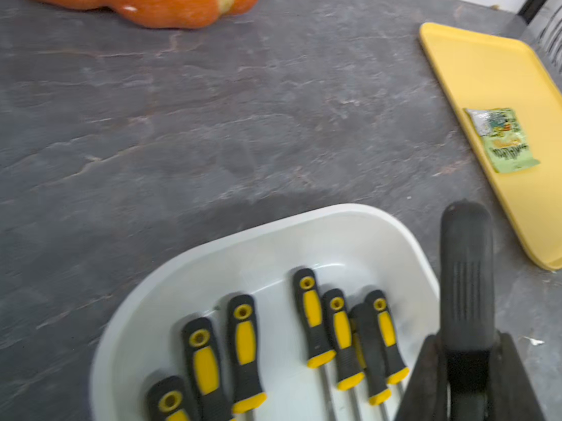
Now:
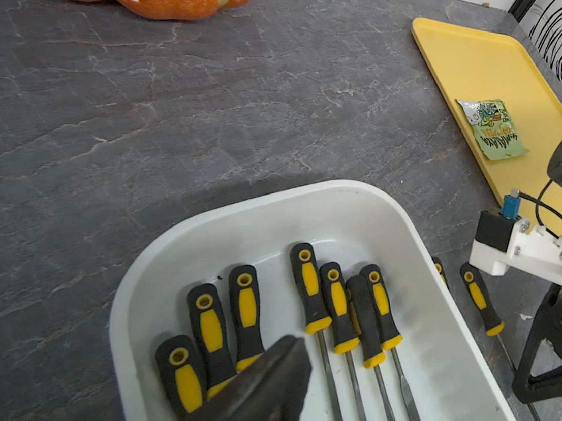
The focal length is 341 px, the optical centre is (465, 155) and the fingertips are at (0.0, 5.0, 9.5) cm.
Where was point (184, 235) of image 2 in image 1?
[177, 272]
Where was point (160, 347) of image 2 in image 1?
[151, 391]
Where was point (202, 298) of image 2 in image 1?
[197, 334]
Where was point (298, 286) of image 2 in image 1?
[300, 316]
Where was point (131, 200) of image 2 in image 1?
[124, 224]
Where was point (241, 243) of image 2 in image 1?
[240, 270]
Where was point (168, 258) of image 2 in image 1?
[159, 297]
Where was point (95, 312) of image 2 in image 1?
[83, 350]
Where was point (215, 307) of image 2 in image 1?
[211, 343]
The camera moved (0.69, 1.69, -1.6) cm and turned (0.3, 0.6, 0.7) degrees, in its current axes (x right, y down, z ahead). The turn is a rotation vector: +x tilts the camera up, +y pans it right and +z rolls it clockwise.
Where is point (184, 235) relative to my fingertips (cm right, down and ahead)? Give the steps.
In image 1: (177, 272)
Lens distortion: small
Corrected for the turn = (177, 272) rotated by (-0.3, -0.6, -0.7) degrees = (172, 279)
Disparity in y = 279 - 235 = 44 px
Pixels from centre = 279 - 155 = 124 px
Depth = (focal length × move down - pixels from centre × move ahead) / disparity = (341 × 1.69 - 124 × (-1.6)) / 44 = (576.29 - (-198.4)) / 44 = 774.69 / 44 = 17.6 cm
Right of the camera ≈ -14.5 cm
Down from the camera ≈ 3.9 cm
From the fingertips = (right, down, depth) - fingertips = (-14.5, 3.9, 17.6) - (0.0, 5.0, 9.5) = (-14.5, -1.1, 8.1) cm
Between the fingers? no
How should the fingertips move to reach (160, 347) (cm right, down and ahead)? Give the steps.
In image 1: (151, 391)
Lens distortion: small
Corrected for the turn = (151, 391) rotated by (-0.3, -0.6, -0.7) degrees = (146, 400)
Disparity in y = 400 - 347 = 53 px
Pixels from centre = 400 - 155 = 245 px
Depth = (focal length × move down - pixels from centre × move ahead) / disparity = (341 × 1.69 - 245 × (-1.6)) / 53 = (576.29 - (-392)) / 53 = 968.29 / 53 = 18.3 cm
Right of the camera ≈ -16.4 cm
Down from the camera ≈ 9.7 cm
From the fingertips = (right, down, depth) - fingertips = (-16.4, 9.7, 18.3) - (0.0, 5.0, 9.5) = (-16.4, 4.7, 8.8) cm
Between the fingers? no
